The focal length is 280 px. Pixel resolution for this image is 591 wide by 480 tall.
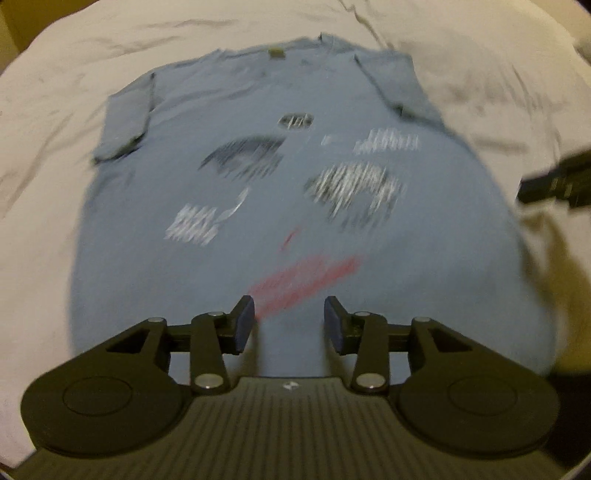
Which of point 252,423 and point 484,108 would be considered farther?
point 484,108

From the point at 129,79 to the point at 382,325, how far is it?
1.401ft

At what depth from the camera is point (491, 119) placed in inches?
11.13

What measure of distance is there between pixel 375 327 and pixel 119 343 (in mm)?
87

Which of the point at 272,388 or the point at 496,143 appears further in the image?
the point at 496,143

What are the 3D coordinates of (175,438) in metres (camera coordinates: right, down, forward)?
(-0.023, 0.038, 0.039)

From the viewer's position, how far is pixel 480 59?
0.956ft

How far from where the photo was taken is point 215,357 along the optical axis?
2.76 inches

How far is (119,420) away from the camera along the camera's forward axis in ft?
0.128

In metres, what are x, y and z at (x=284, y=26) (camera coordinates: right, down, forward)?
(-0.014, -0.334, 0.334)

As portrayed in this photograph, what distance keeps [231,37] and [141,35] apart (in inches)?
6.61

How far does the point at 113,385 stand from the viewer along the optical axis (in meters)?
0.048

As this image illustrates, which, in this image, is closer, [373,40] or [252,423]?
[252,423]

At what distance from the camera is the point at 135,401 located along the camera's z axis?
45 millimetres

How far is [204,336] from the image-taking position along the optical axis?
3.22 inches

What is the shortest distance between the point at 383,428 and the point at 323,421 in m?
0.012

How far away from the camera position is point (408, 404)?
0.048 m

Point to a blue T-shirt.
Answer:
(280,206)
